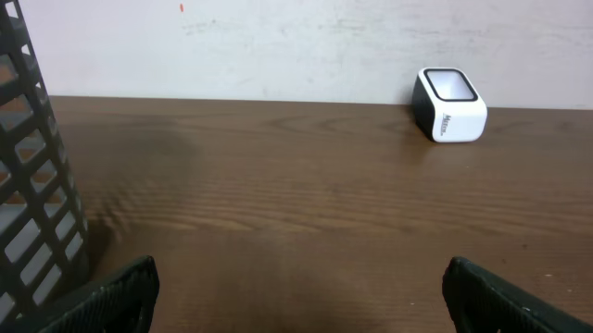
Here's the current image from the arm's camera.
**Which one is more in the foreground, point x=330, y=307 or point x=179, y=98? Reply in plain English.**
Between point x=330, y=307 and point x=179, y=98, the one closer to the camera is point x=330, y=307.

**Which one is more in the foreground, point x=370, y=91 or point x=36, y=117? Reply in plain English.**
Between point x=370, y=91 and point x=36, y=117, the one closer to the camera is point x=36, y=117.

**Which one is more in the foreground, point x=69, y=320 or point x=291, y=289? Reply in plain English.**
Between point x=69, y=320 and point x=291, y=289, the one closer to the camera is point x=69, y=320.

